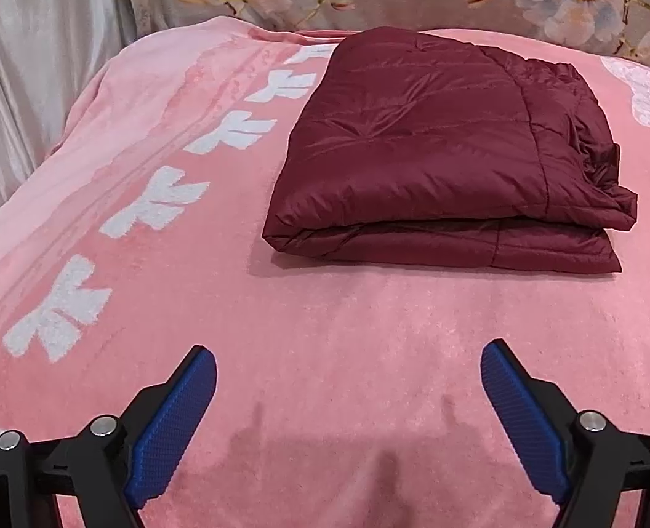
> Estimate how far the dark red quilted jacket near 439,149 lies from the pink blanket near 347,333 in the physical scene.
12.0 centimeters
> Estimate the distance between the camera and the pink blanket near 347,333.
21.4 centimeters
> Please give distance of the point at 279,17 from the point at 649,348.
78.2 centimeters
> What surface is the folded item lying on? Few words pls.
a pink blanket with white bows
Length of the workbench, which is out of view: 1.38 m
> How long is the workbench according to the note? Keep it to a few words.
1.38 m
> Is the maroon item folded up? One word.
Yes
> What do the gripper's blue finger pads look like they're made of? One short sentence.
They look like textured rubber or soft plastic.
